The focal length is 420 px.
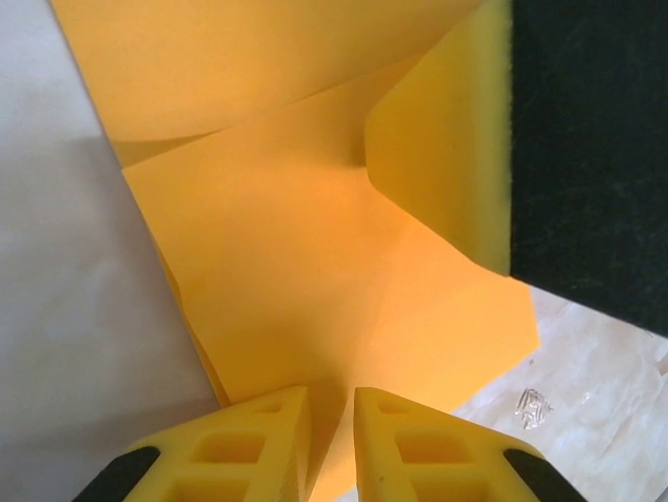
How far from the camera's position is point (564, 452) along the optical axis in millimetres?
154

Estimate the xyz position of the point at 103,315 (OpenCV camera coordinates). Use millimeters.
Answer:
(-41, 11, 72)

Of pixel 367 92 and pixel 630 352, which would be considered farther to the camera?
pixel 630 352

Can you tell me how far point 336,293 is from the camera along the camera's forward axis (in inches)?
3.73

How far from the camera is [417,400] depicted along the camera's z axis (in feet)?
0.368

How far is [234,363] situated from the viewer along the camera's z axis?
84 millimetres

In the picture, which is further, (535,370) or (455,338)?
(535,370)

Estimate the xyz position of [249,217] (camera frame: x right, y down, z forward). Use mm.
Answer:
(-17, -7, 82)

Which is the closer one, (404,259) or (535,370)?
(404,259)

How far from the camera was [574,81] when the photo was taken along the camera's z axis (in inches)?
1.72

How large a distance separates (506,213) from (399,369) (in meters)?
0.066

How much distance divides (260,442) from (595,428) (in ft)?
0.504

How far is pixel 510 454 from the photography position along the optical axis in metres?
0.062

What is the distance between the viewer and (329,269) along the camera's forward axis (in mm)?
93

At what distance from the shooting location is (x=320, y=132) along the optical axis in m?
0.088

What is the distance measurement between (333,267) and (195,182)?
1.37 inches

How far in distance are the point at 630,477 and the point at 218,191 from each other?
218 millimetres

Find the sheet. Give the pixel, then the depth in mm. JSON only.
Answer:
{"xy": [314, 263], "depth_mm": 91}
